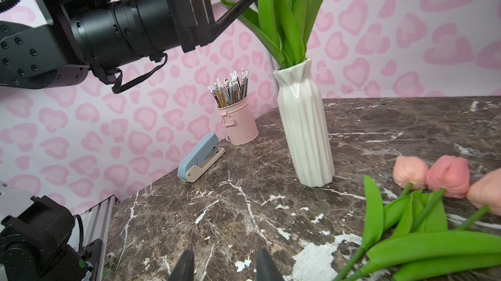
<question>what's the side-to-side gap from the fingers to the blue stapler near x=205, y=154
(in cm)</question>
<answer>5.2 cm left</answer>
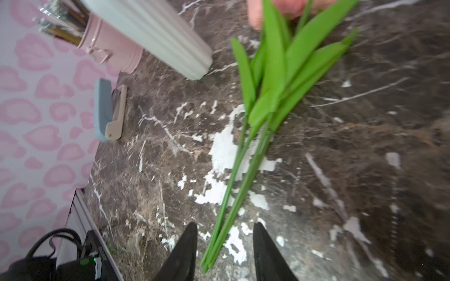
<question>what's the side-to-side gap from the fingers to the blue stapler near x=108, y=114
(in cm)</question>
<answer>28.8 cm left</answer>
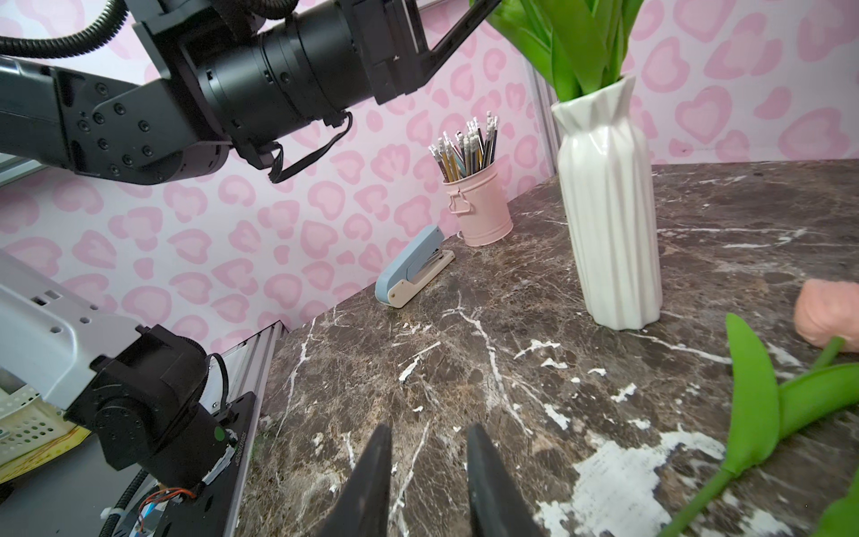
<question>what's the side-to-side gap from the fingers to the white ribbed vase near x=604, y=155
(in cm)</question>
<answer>11.7 cm right</answer>
